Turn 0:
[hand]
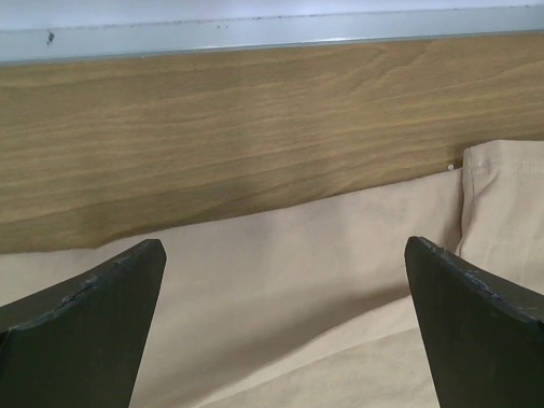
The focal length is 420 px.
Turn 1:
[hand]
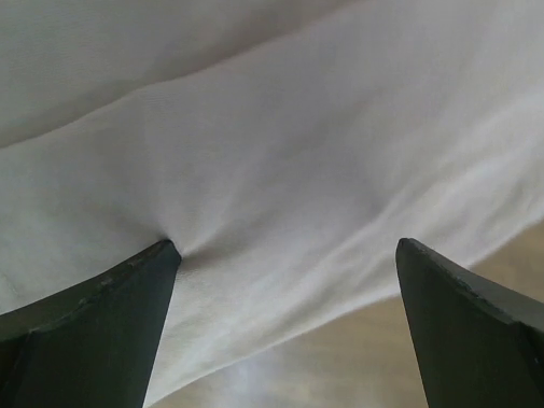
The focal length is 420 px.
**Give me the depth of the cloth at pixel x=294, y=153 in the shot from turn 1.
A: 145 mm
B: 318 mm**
A

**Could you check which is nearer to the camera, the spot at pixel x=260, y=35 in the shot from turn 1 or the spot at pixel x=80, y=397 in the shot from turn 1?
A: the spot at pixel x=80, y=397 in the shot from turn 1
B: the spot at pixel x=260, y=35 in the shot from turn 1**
A

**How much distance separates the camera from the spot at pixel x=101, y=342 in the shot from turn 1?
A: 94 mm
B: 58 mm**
A

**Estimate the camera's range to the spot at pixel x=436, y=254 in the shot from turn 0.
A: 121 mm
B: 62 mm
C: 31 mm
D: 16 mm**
A

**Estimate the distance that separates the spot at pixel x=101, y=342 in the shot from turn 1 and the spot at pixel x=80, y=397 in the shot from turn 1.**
12 mm

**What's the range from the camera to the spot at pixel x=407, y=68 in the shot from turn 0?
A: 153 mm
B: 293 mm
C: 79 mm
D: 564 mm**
B

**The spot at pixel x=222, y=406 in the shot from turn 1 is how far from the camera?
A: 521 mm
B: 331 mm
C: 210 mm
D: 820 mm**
C

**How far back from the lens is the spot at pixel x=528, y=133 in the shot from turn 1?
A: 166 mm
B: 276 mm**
A

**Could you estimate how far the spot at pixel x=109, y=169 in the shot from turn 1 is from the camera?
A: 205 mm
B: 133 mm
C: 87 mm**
B

